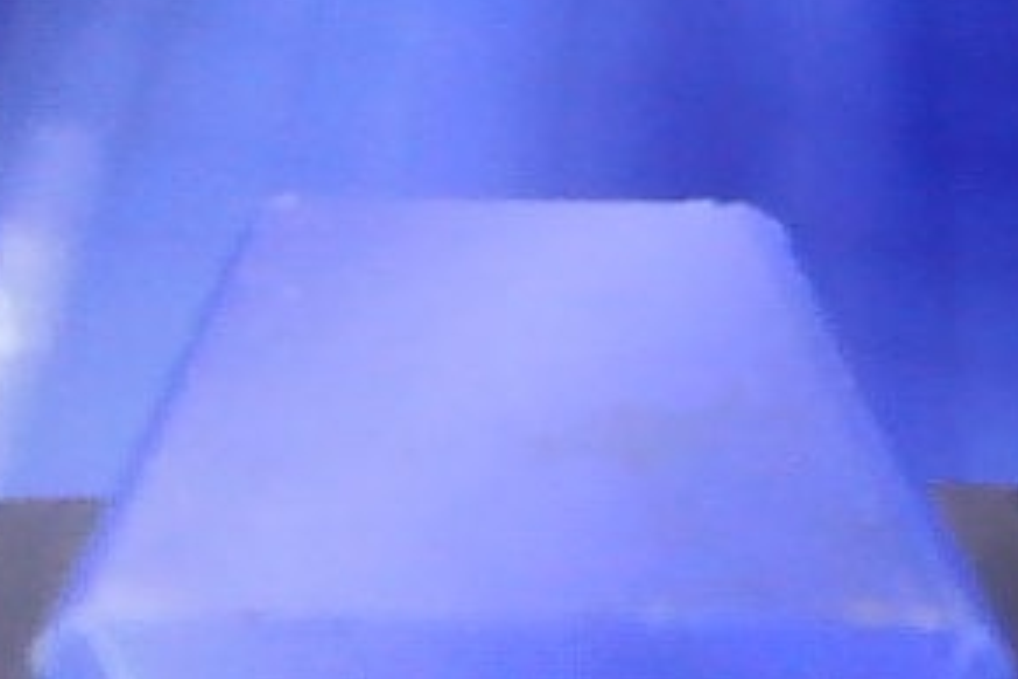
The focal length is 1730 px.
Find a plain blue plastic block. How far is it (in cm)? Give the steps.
Location: (526, 670)
Edge pixels: (57, 617), (984, 617)
Span in pixels = 984 − 57 = 927 px
Real span ≈ 3.8 cm
Depth = focal length × real span ÷ span in pixels = 1730 × 3.8 ÷ 927 = 7.1 cm
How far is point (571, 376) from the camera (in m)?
0.092
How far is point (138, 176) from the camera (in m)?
0.391
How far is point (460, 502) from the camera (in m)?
0.080
